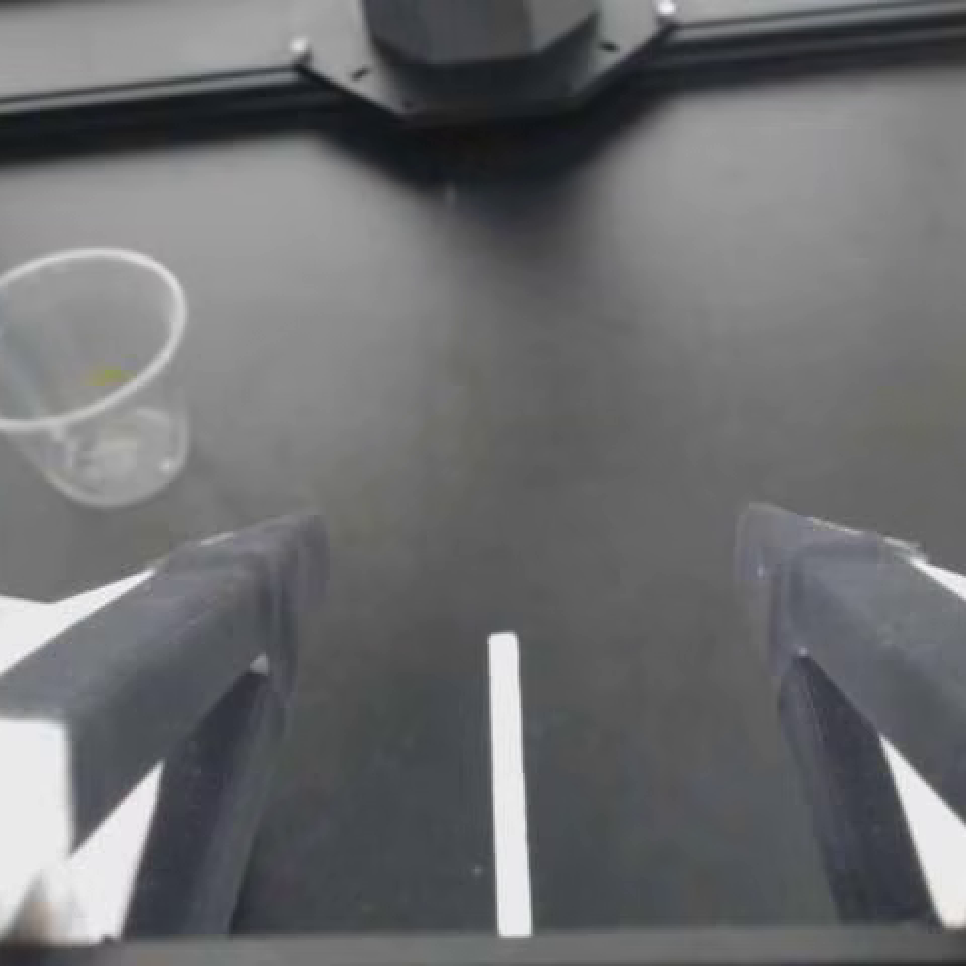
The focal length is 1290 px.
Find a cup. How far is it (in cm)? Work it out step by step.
Location: (71, 371)
Endpoints: (60, 252), (60, 492)
Apparent size = 492 - 252 = 240 px
Actual size ≈ 9.3 cm
Distance = focal length × actual size / apparent size = 1290 × 9.3 / 240 = 50.0 cm
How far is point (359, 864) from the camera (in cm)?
40.4
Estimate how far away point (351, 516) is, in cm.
48.7
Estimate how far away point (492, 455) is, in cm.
49.9
